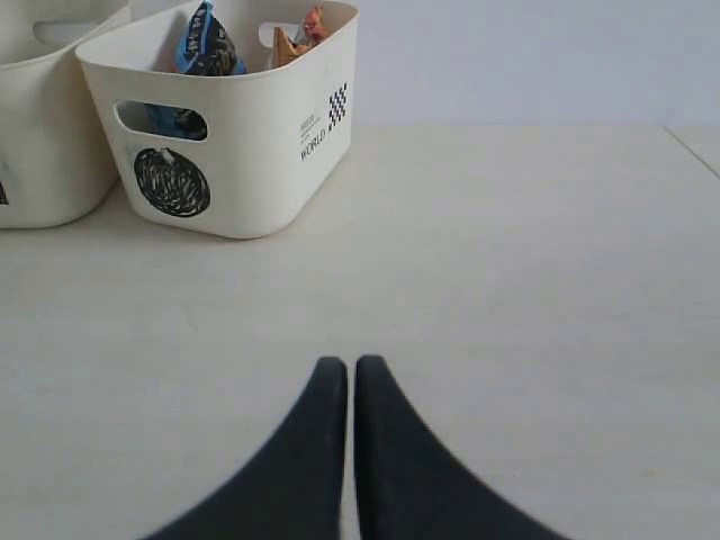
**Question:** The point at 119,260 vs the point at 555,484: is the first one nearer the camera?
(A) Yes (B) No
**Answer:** (B)

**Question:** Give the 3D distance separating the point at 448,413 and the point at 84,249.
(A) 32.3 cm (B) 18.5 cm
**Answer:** (A)

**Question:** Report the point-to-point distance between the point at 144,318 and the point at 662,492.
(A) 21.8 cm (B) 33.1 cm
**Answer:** (B)

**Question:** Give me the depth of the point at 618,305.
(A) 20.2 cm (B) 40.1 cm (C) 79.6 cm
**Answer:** (B)

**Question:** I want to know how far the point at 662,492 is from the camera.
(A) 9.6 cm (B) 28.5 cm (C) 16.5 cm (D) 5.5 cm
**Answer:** (B)

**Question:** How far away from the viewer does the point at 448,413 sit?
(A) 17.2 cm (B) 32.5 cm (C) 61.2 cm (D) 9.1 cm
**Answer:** (B)

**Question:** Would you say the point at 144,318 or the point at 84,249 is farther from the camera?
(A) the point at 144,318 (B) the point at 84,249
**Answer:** (B)

